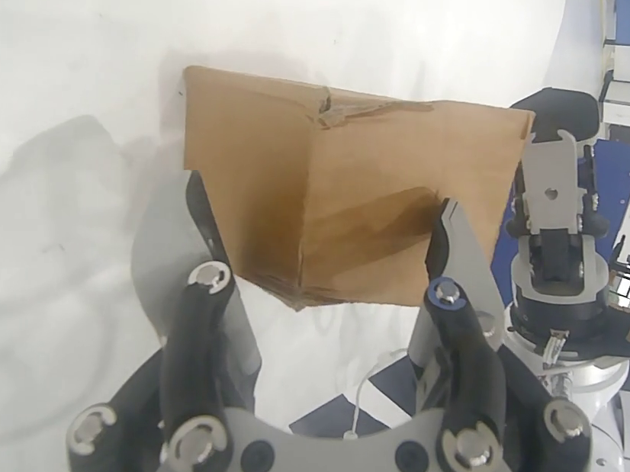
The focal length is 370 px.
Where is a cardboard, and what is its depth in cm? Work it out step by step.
Location: (326, 188)
Opposite edges: (330, 303), (359, 93)
Size in the image = sqrt((359 - 330)^2 + (303 - 93)^2) = 212 px
Physical size ≈ 7.2 cm
Depth = focal length * physical size / size in the image = 370 * 7.2 / 212 = 12.6 cm
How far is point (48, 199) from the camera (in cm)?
12.7
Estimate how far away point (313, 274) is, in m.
0.12
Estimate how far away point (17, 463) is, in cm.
14.0
